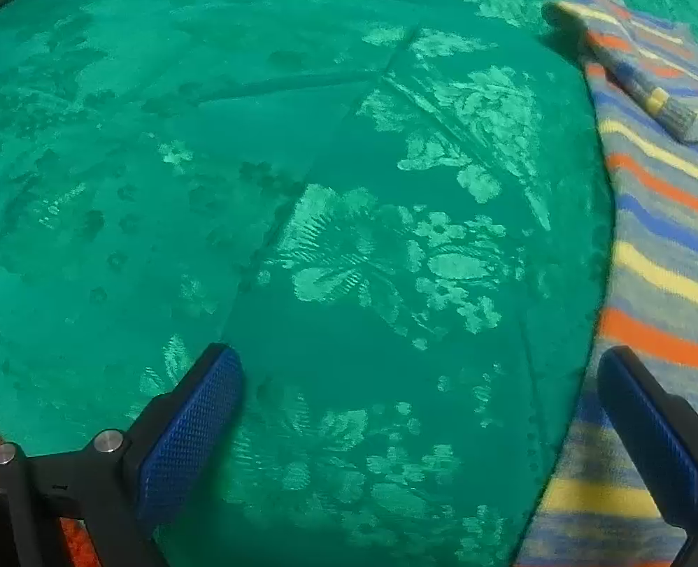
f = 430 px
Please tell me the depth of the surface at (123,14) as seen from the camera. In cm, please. 22.6 centimeters
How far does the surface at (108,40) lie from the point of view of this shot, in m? 0.206 meters
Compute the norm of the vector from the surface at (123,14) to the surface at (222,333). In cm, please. 24.8 centimeters
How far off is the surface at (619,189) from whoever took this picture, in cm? 14.9 centimeters
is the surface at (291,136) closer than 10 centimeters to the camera nope
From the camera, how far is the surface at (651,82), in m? 0.183 meters
